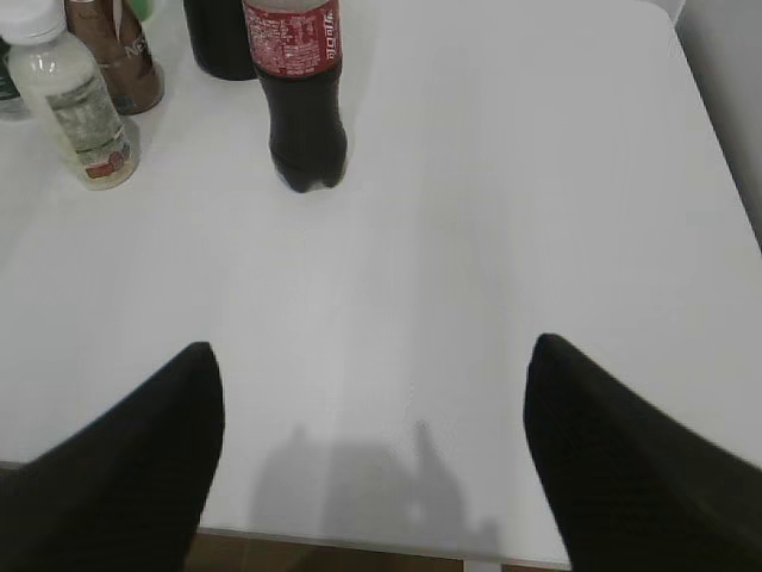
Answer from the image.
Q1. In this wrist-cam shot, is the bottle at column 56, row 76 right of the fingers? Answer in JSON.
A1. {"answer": false}

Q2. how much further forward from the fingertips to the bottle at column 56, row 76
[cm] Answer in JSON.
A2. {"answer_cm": 29.4}

